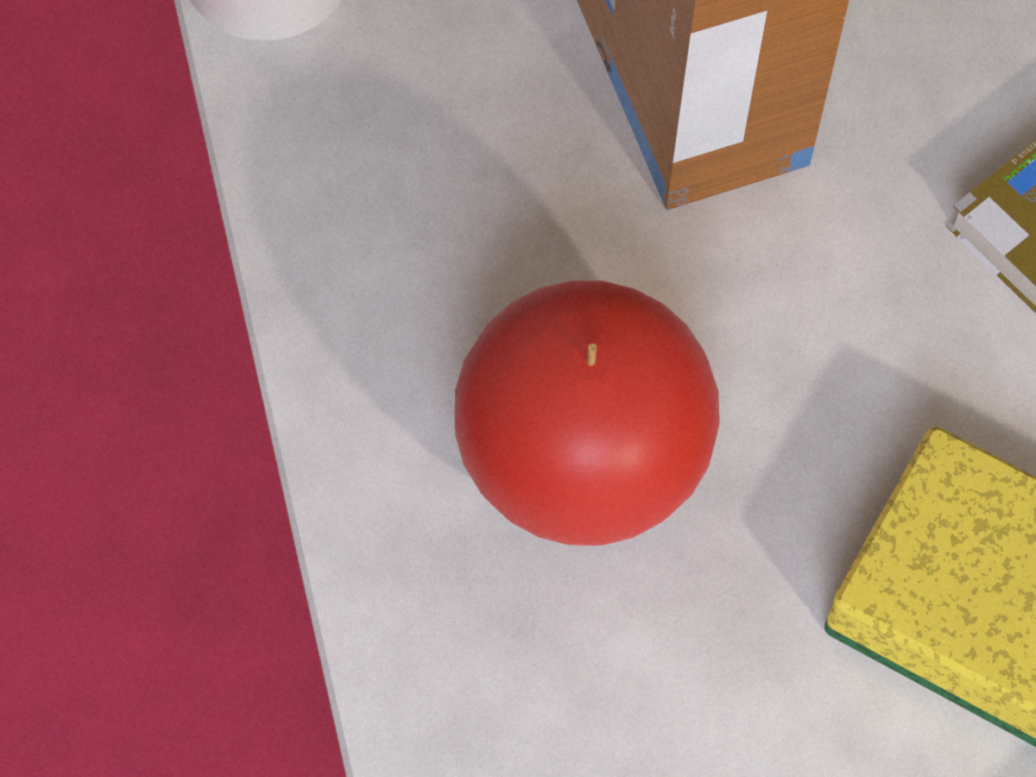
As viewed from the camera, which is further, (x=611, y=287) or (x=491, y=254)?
(x=491, y=254)

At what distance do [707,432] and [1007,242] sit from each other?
0.465 ft

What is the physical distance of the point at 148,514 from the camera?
4.855 ft

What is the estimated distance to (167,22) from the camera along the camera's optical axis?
161.4cm

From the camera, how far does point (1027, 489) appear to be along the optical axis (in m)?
0.812

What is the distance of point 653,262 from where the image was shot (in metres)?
0.875

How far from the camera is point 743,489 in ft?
2.761

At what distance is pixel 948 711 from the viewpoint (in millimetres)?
812

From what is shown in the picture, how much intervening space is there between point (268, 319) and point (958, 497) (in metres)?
0.236

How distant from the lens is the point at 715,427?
79.9cm

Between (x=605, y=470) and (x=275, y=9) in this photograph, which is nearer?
(x=605, y=470)

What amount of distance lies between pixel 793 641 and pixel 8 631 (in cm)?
73.5

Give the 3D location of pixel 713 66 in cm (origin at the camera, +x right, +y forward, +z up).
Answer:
(6.1, 80.2, 10.0)

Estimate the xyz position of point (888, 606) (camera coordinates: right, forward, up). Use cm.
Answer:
(11.4, 79.5, -6.7)

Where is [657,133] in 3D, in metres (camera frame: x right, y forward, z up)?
(0.046, 0.860, 0.085)

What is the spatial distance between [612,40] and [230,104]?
0.135 m

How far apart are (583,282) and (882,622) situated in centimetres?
13.9

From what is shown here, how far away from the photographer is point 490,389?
78.3cm

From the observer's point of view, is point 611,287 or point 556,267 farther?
point 556,267

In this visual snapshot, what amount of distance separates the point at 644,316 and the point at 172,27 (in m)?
0.887

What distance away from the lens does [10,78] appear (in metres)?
1.596
